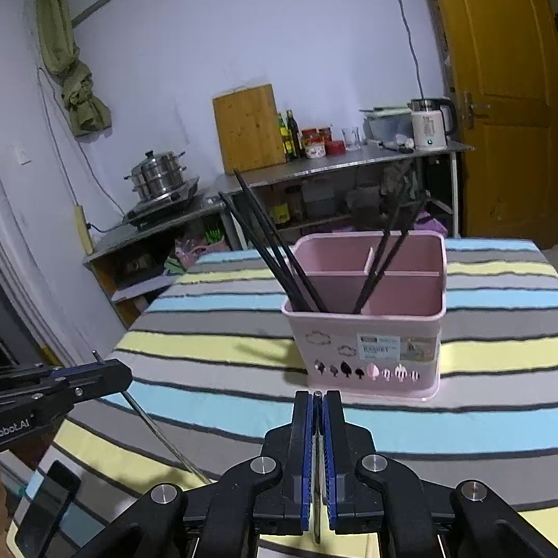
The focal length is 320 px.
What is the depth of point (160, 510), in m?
0.059
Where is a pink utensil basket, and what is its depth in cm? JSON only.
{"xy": [383, 350], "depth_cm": 28.2}
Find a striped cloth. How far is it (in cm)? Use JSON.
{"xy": [530, 414], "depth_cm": 25.0}
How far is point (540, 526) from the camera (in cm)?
17.0
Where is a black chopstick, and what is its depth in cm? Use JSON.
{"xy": [320, 304], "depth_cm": 31.2}
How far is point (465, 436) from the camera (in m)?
0.259
